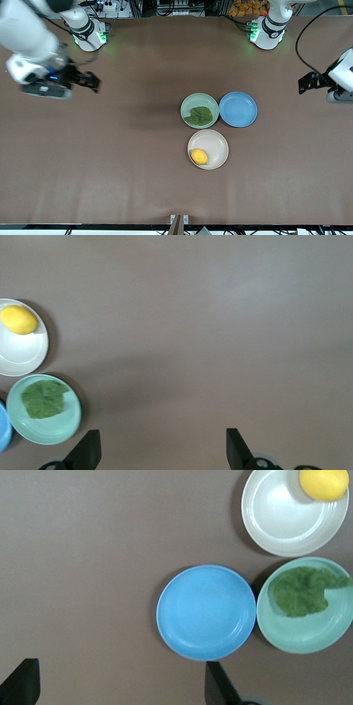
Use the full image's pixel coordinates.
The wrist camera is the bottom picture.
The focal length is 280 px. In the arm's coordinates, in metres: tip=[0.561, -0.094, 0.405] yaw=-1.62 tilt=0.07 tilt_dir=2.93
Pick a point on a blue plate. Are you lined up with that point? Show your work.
Blue plate: pixel (205, 613)
Spot straight below the gripper: (137, 568)
Error right in the image ≈ 0.137 m
Error up in the image ≈ -0.094 m
Image right, in the arm's axes = (cos(yaw), sin(yaw)) = (cos(-1.62), sin(-1.62)) = (-0.049, -0.999)
Image up, in the arm's axes = (-sin(yaw), cos(yaw)) = (0.999, -0.049)
Move = error right · image right + error up · image up = 0.137 · (-0.049, -0.999) + (-0.094) · (0.999, -0.049) = (-0.101, -0.132) m
New position = tip + move = (0.561, -0.094) + (-0.101, -0.132) = (0.460, -0.226) m
Length of the move = √((-0.101)² + (-0.132)²) = 0.166 m
Lined up (within 0.02 m)? 0.166 ≥ 0.02, so no
